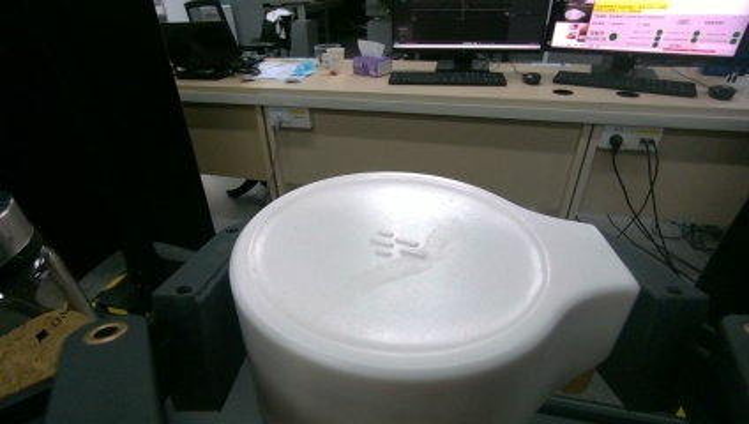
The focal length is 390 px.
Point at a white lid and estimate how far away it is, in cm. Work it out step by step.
Position in the image: (391, 264)
Edge pixels: (232, 273), (548, 273)
Span in the image = 548 − 232 = 316 px
True span ≈ 5.6 cm
Distance = focal length × true span / span in the image = 390 × 5.6 / 316 = 6.9 cm
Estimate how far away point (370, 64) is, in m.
1.571
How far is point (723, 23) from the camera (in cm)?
124.2
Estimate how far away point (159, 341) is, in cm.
6.9
